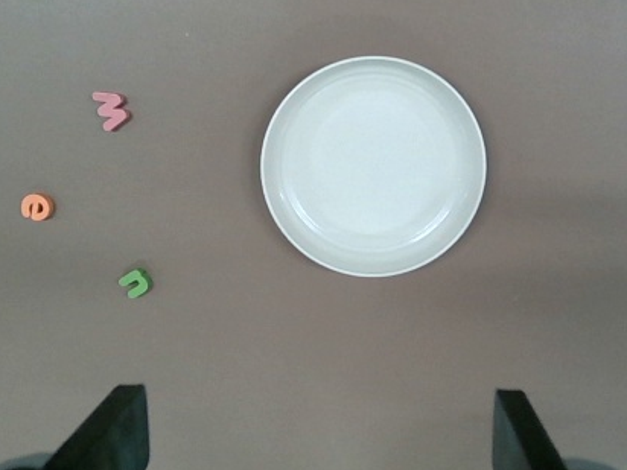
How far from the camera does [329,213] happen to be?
549 mm

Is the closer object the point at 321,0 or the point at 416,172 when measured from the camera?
the point at 321,0

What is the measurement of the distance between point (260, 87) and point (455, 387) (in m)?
0.35

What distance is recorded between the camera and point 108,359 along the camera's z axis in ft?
2.03

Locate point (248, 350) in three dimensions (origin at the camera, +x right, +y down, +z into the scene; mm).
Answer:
(-63, 114, 603)

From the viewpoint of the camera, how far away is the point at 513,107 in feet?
1.68

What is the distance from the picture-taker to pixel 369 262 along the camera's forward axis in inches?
21.78

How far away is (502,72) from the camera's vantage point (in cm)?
50.3

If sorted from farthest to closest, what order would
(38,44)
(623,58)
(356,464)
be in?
(356,464) → (38,44) → (623,58)

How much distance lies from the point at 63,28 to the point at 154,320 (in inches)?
11.19

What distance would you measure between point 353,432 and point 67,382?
0.29m

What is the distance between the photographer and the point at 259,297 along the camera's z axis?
585mm

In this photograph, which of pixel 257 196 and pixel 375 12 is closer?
pixel 375 12

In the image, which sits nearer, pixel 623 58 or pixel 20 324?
pixel 623 58

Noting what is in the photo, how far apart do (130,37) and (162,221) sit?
0.556 feet

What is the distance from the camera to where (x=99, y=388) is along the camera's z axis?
629 millimetres

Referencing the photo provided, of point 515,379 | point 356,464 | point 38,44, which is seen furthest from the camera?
point 356,464

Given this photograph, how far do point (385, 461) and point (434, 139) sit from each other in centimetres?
34.2

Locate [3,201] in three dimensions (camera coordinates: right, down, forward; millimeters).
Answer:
(-290, -33, 577)

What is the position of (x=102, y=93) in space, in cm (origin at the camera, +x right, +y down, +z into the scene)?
(-18.9, -12.8, 53.7)

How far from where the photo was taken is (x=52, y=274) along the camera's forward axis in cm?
59.5

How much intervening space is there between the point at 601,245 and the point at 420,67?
24.5cm

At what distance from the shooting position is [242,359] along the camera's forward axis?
0.61 meters
